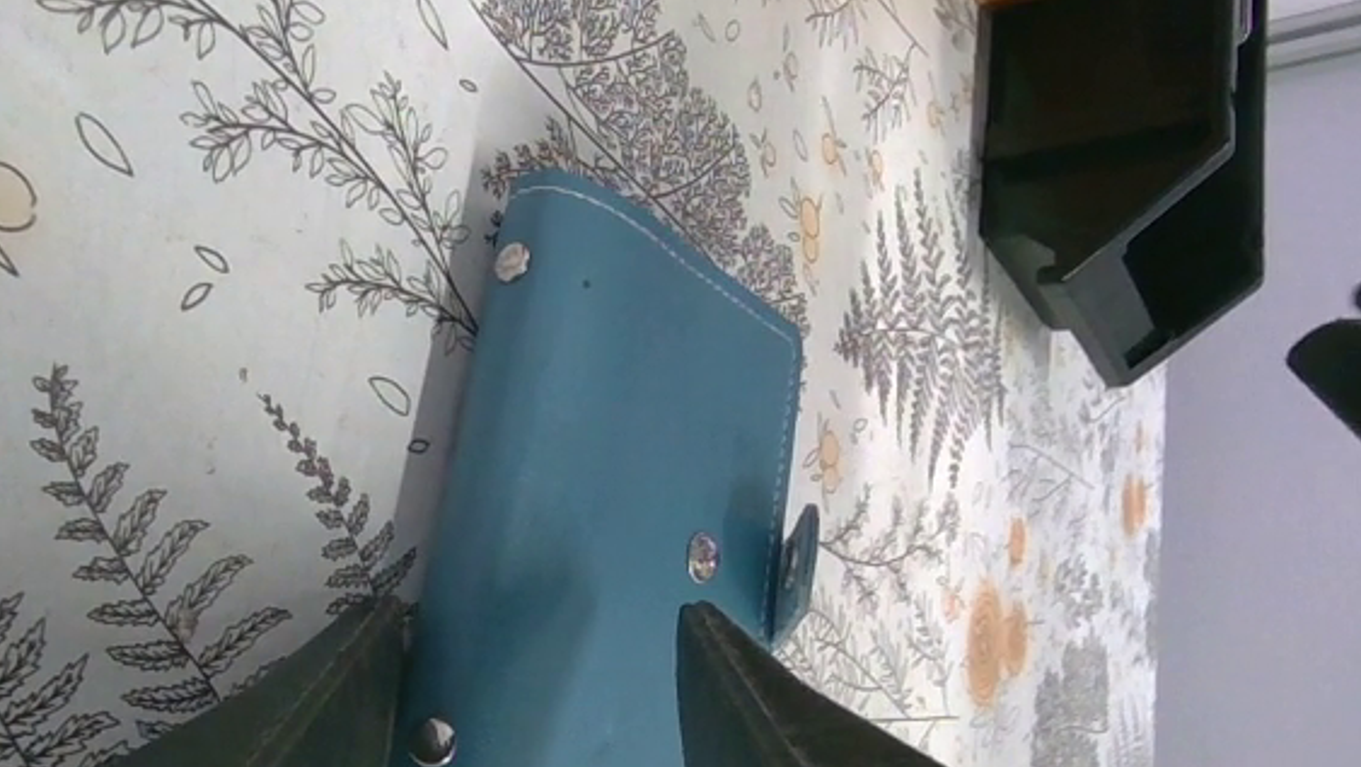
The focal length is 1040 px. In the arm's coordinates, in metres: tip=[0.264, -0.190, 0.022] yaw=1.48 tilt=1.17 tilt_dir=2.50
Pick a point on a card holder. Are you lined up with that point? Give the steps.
Card holder: at (610, 521)
Spot straight below the gripper: (523, 619)
Gap right in the image ≈ 0.020 m
Gap up in the image ≈ 0.014 m
Image right, in the arm's axes = (cos(yaw), sin(yaw)) = (cos(1.48), sin(1.48)) = (0.091, 0.996)
Image up, in the arm's axes = (-sin(yaw), cos(yaw)) = (-0.996, 0.091)
Move = gap right × image right + gap up × image up = 0.020 × (0.091, 0.996) + 0.014 × (-0.996, 0.091) = (-0.012, 0.021) m
Goal = tip + move = (0.264, -0.190) + (-0.012, 0.021) = (0.252, -0.169) m
Distance to move = √((-0.012)² + 0.021²) = 0.024 m
Lined up (within 0.02 m)? 0.024 ≥ 0.02, so no
